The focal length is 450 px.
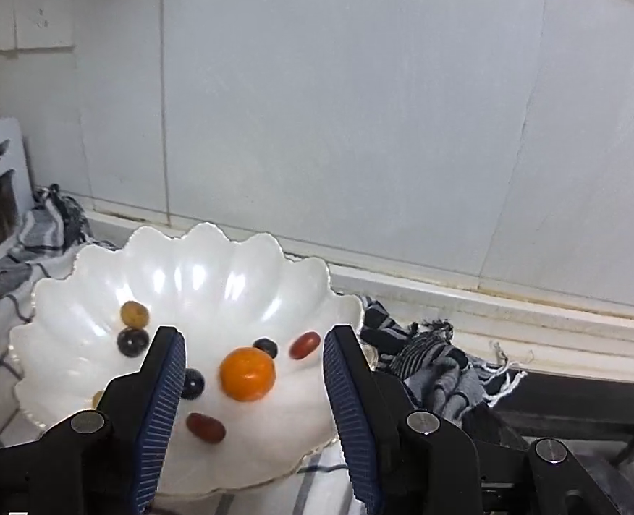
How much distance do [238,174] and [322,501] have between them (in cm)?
30.1

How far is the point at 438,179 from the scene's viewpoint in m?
0.39

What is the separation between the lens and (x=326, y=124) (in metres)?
0.38

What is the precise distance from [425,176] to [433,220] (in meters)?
0.04

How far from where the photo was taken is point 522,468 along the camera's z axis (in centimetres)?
7.4

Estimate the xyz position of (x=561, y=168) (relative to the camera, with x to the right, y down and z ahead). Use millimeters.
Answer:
(225, -74, 358)

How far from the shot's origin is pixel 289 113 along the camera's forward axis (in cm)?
37.9

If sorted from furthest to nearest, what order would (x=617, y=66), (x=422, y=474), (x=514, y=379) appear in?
(x=514, y=379), (x=617, y=66), (x=422, y=474)

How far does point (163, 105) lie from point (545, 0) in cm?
36.0

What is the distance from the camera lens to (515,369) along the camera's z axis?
1.330ft

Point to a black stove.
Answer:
[610, 444]

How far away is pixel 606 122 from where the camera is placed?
32.4 centimetres

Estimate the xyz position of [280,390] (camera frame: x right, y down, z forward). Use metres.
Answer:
(-0.028, 0.110, 0.356)

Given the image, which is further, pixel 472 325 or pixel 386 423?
pixel 472 325

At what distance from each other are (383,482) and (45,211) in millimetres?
496

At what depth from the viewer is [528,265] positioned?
41.8 cm

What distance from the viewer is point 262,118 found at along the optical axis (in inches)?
15.18

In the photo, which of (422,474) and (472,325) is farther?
(472,325)
